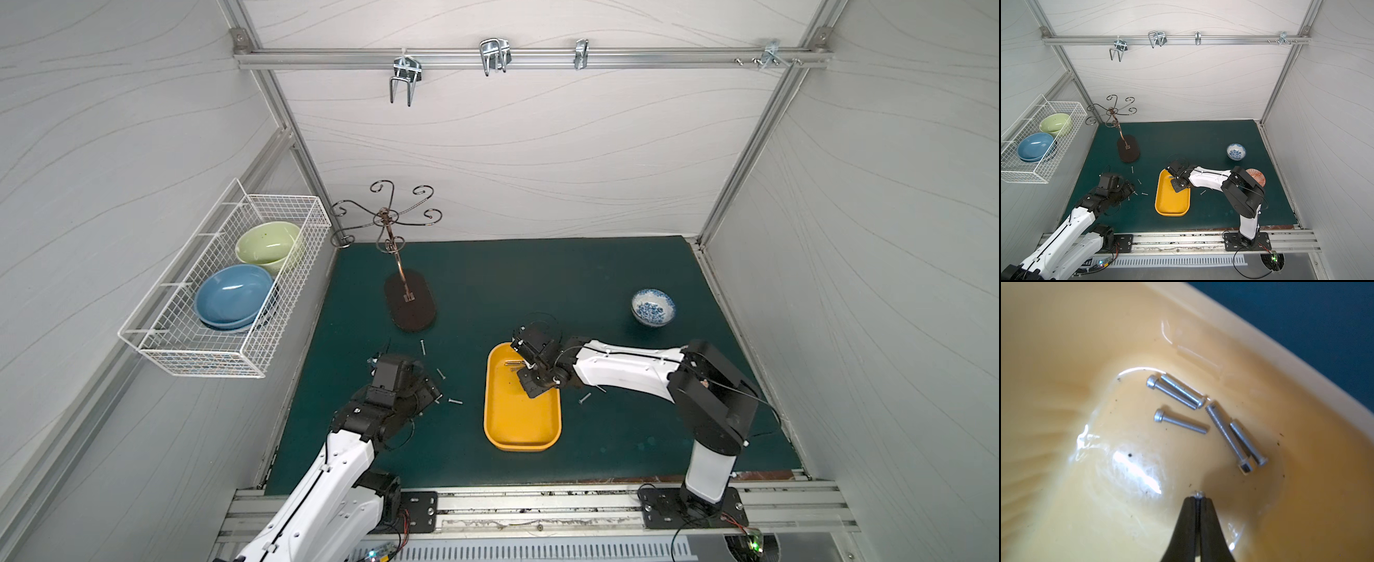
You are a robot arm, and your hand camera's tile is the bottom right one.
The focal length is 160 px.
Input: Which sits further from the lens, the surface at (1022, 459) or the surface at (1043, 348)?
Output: surface at (1022, 459)
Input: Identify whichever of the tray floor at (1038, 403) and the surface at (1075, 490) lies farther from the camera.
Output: surface at (1075, 490)
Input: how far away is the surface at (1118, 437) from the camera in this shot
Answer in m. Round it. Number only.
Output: 0.11
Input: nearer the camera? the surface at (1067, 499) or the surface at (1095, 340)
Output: surface at (1095, 340)
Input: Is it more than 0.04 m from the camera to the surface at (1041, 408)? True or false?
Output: True
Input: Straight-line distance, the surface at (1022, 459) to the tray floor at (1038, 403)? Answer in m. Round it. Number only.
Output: 0.03
